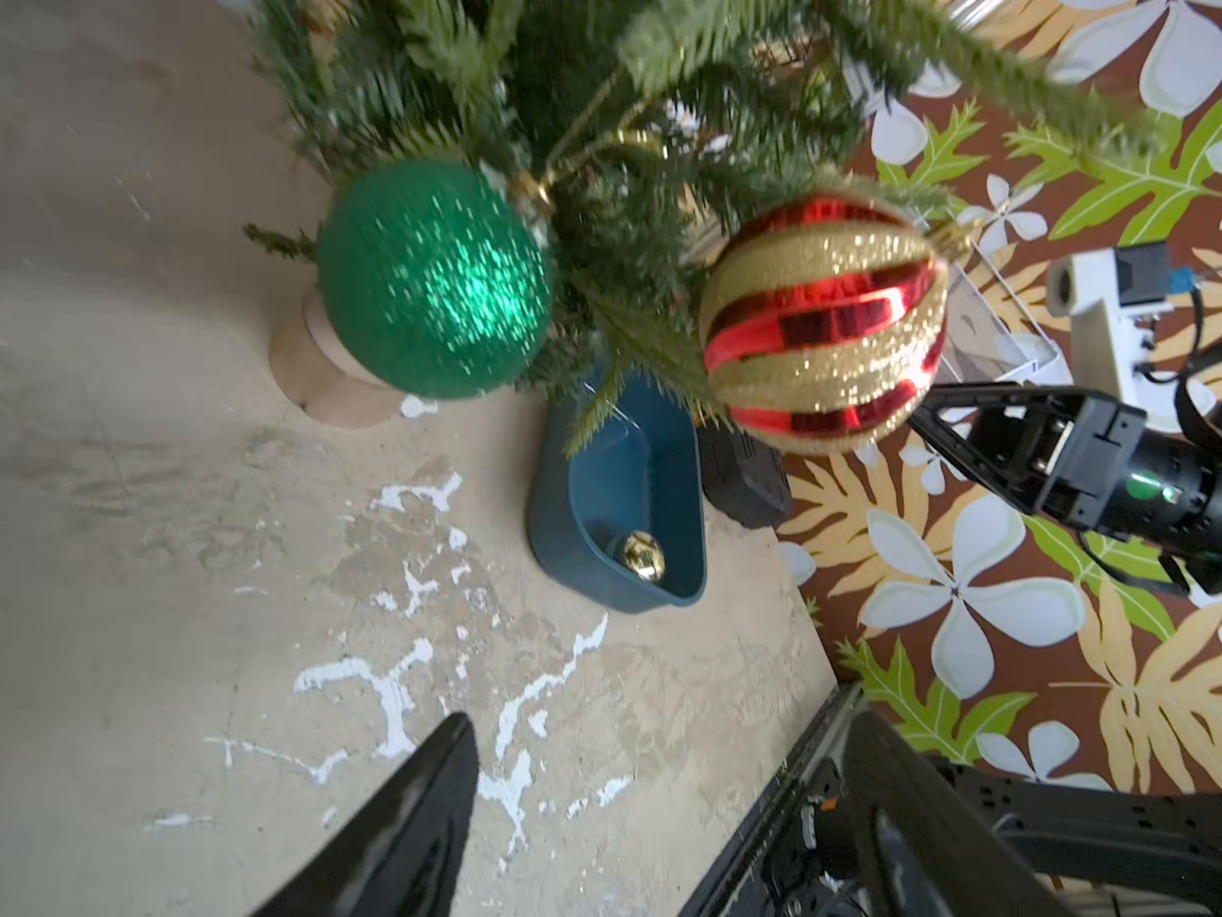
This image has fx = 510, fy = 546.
Query: Taking the dark blue tray located at (629, 485) as the fixed target, in which direction, right or left, must the green bauble located at (431, 262) travel within the frame?
Result: right
Query: would the dark blue tray located at (629, 485) travel farther from the camera or closer to it on its way to the green bauble located at (431, 262)?
Result: closer
Query: Is the green bauble located at (431, 262) more than 2 cm wide?
Result: yes
